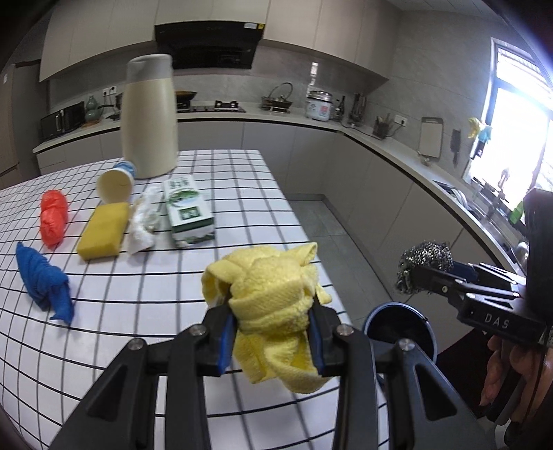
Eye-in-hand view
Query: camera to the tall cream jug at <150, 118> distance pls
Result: Maybe 31.0 cm.
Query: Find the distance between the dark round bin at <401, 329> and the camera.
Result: Maybe 47.8 cm.
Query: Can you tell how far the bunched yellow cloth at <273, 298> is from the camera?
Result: 9.1 cm.
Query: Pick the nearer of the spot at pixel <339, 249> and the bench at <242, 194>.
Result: The bench at <242, 194> is closer to the camera.
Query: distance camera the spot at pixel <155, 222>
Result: Maybe 25.2 cm.
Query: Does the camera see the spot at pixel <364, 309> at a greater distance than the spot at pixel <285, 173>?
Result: no
